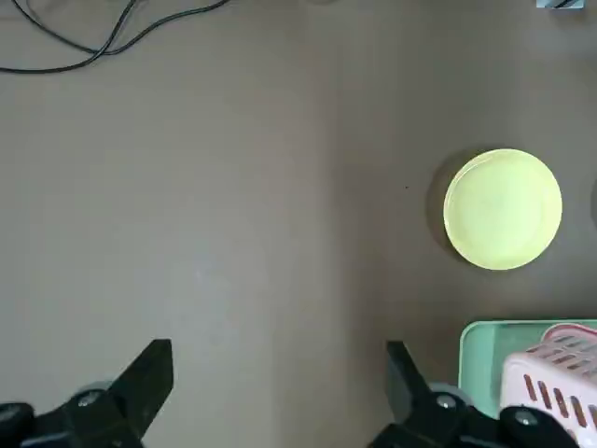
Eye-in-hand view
**Question:** In your own frame, how far and which ways do you need to move to touch the basket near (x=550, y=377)? Reply in plain English.
**Answer:** To get to the basket: 25.9 cm to the right, 12.5 cm down and 19.8 cm forward.

